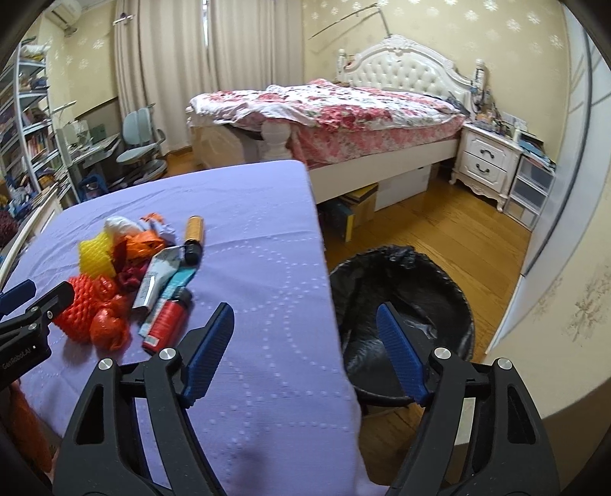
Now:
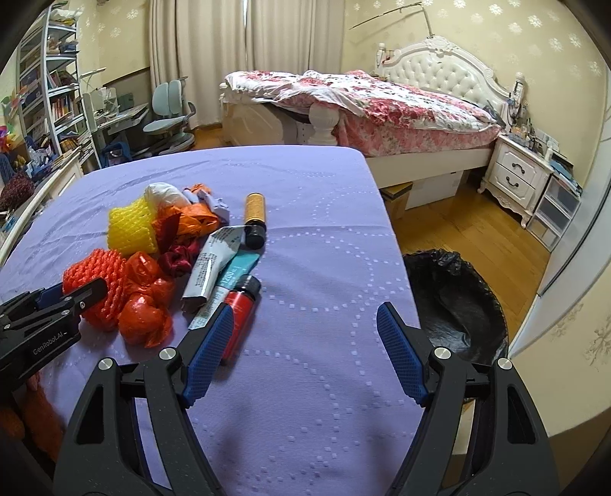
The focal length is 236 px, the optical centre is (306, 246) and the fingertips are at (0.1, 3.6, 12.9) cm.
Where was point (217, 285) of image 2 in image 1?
[159, 297]
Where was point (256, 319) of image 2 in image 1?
[189, 323]
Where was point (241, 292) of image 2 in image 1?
[174, 300]
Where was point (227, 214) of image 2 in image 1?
[173, 237]
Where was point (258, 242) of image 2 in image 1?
[194, 259]
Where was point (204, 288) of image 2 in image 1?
[146, 300]
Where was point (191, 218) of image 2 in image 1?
[140, 244]
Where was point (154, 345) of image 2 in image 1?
[117, 348]
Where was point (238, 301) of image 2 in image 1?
[171, 308]
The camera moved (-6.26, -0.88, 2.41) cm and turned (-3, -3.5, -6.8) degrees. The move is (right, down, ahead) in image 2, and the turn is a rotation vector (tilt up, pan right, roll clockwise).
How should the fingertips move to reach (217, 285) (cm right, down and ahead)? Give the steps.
Same point in image 1: (159, 297)
Lens distortion: too large to triangulate
Estimated depth: about 18.1 cm
Right of the camera: about -7.3 cm
Down from the camera: about 3.2 cm
Offset = (right, down, depth) - fingertips = (-7.3, 3.2, 18.1) - (0.1, 3.6, 12.9) = (-7.4, -0.4, 5.2) cm
Between the fingers? no
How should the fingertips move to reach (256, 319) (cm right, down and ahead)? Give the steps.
Same point in image 1: (189, 323)
Lens distortion: too large to triangulate
Estimated depth: about 17.2 cm
Right of the camera: about -3.8 cm
Down from the camera: about 5.5 cm
Offset = (right, down, depth) - fingertips = (-3.8, 5.5, 17.2) - (0.1, 3.6, 12.9) = (-3.9, 1.9, 4.3) cm
Between the fingers? no
